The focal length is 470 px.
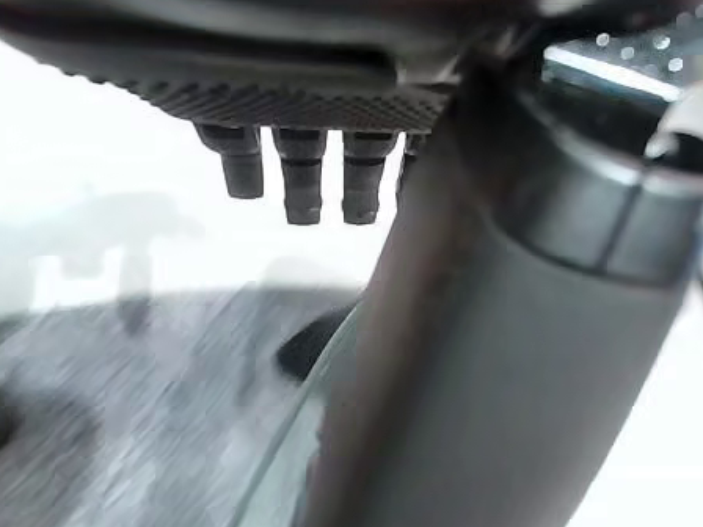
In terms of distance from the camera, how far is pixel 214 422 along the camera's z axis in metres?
0.626

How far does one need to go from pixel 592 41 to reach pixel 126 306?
0.614 meters

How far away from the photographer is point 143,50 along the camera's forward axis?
0.193 feet

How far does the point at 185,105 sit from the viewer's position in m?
0.073

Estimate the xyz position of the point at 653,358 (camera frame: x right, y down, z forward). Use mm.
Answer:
(38, 12, 62)

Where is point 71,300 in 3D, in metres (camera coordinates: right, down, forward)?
(-0.331, 0.043, 0.546)

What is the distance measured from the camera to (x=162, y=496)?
57.7 cm

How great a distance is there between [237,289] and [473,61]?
25.24 inches

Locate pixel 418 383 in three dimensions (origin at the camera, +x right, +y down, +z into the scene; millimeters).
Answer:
(9, 16, 66)

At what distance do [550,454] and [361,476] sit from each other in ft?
0.086

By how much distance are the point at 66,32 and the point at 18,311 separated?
0.576 metres

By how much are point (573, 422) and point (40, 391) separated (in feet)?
1.975

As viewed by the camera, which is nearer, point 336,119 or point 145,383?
point 336,119

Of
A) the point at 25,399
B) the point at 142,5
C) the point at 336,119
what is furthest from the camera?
the point at 25,399

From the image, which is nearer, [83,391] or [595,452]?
[595,452]

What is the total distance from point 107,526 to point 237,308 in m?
0.294

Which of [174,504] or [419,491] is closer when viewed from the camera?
[419,491]

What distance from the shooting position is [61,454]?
1.707ft

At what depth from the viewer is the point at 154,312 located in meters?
0.599

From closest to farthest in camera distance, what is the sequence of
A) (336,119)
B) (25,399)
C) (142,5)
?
(142,5)
(336,119)
(25,399)

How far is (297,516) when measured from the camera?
0.084 m

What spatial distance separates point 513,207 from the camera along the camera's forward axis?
5.6cm

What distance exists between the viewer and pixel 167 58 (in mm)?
60
